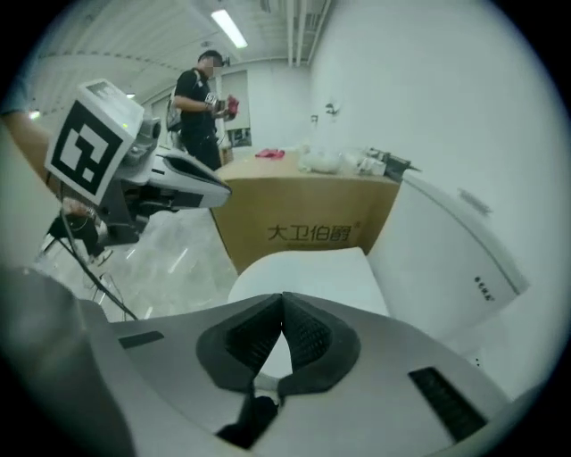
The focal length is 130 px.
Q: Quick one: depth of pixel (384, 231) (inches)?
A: Estimated at 15.5 in.
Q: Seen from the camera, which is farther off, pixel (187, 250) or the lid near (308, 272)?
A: Pixel (187, 250) is further.
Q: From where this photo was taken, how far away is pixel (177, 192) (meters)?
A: The depth is 0.105 m.
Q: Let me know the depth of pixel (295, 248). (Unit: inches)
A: It's 24.1 in away.
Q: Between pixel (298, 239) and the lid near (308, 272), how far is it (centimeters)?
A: It's about 19.2 cm.
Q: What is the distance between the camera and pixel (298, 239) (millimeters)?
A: Maybe 581 mm.
